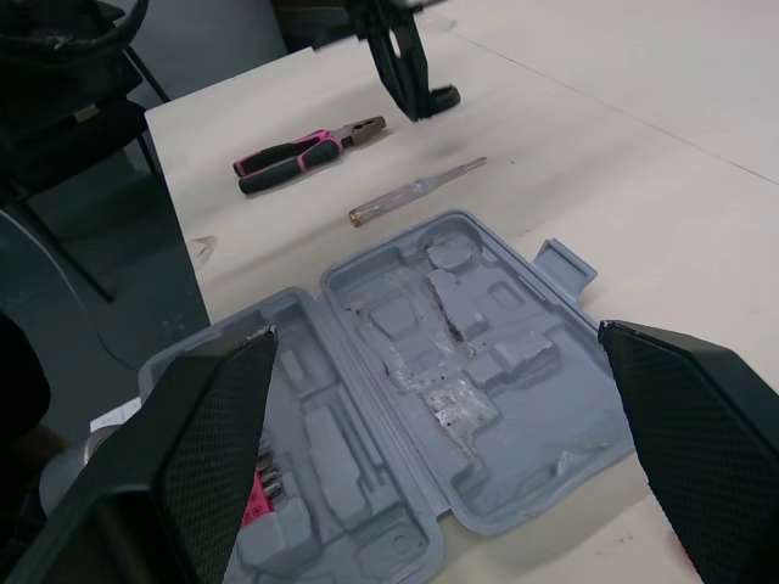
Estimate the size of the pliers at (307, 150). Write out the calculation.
True span ~ 15.5 cm
Edge pixels: (239, 180), (383, 118)
Apparent span = sqrt((383 - 239)**2 + (180 - 118)**2) = 157 px
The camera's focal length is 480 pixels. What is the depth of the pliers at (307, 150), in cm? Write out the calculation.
Distance from the camera = focal length * true span / apparent span = 480 * 15.5 / 157 = 47.4 cm
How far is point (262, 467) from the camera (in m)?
0.252
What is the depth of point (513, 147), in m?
0.435
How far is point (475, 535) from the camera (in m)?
0.218
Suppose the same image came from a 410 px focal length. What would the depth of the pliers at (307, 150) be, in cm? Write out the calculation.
Distance from the camera = focal length * true span / apparent span = 410 * 15.5 / 157 = 40.5 cm
